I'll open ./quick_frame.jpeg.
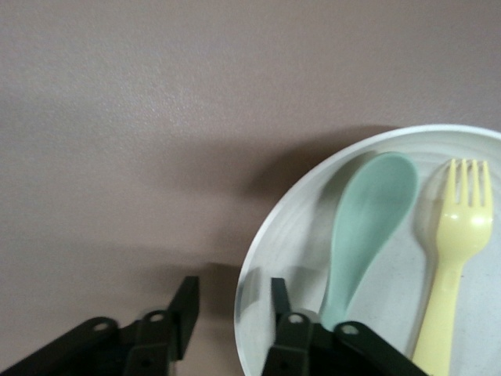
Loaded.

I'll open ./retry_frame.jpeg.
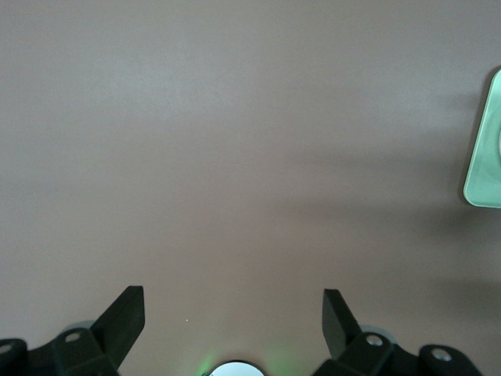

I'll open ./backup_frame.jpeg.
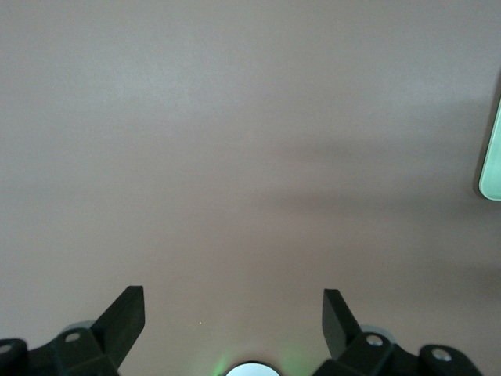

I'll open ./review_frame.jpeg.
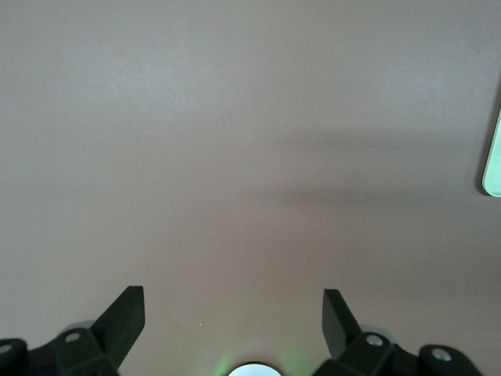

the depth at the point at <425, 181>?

Roughly 22.9 inches

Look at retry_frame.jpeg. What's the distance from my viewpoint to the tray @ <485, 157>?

Roughly 22.7 inches

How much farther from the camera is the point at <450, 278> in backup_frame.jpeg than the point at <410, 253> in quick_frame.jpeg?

18.0 inches

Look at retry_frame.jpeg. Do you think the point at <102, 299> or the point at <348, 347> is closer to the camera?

The point at <348, 347>

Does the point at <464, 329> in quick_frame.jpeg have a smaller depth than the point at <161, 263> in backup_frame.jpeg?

Yes

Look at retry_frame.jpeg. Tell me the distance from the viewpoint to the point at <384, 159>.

Roughly 23.3 inches

